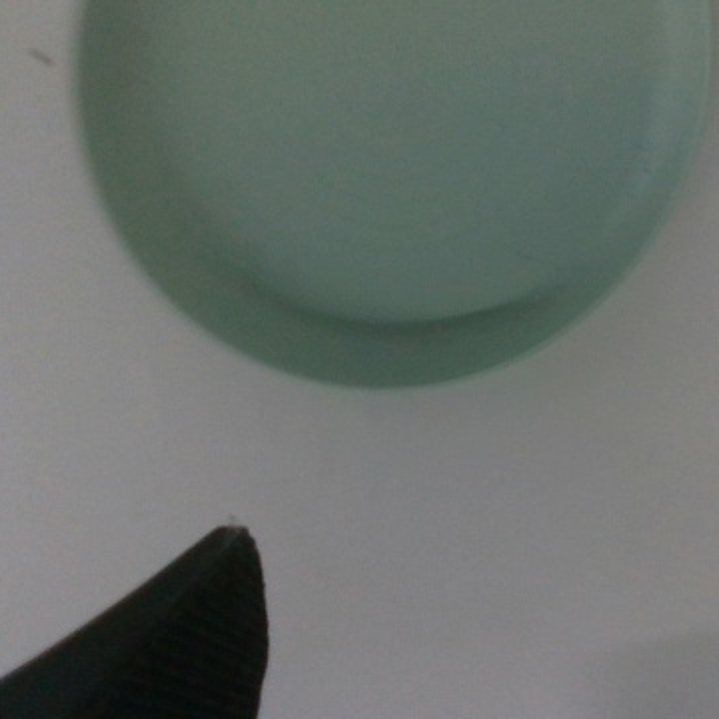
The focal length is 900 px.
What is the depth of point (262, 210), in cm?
28.2
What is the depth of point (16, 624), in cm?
29.6
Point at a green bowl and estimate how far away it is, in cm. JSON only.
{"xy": [392, 166], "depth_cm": 27.6}
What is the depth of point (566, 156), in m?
0.270
